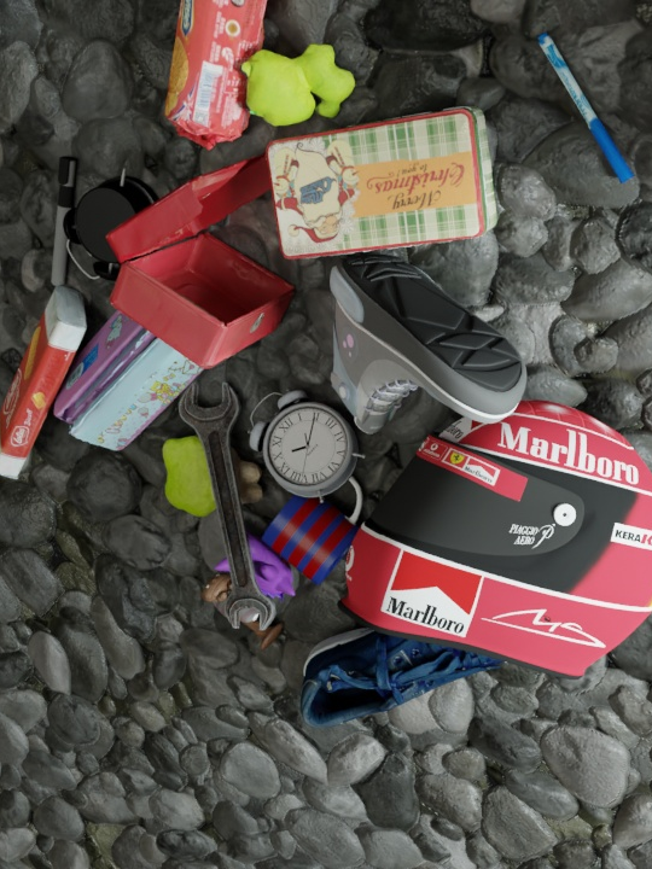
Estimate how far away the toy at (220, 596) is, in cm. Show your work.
Endpoints: (208, 581), (276, 641)
Physical span ≈ 10.3 cm
Span in the image = √((276 - 208)² + (641 - 581)²) = 91 px
Focal length ≈ 1110 px
Depth = focal length × physical span / span in the image = 1110 × 10.3 / 91 = 125.6 cm
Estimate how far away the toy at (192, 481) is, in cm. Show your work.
Endpoints: (181, 436), (195, 517)
Physical span ≈ 8.8 cm
Span in the image = √((195 - 181)² + (517 - 436)²) = 82 px
Depth = focal length × physical span / span in the image = 1110 × 8.8 / 82 = 119.1 cm
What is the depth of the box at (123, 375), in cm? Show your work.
Endpoints: (161, 338), (84, 442)
Physical span ≈ 13.9 cm
Span in the image = √((161 - 84)² + (442 - 338)²) = 129 px
Depth = focal length × physical span / span in the image = 1110 × 13.9 / 129 = 119.6 cm
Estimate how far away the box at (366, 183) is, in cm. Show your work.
Endpoints: (272, 203), (493, 168)
Physical span ≈ 20.4 cm
Span in the image = √((493 - 272)² + (203 - 168)²) = 224 px
Depth = focal length × physical span / span in the image = 1110 × 20.4 / 224 = 101.1 cm
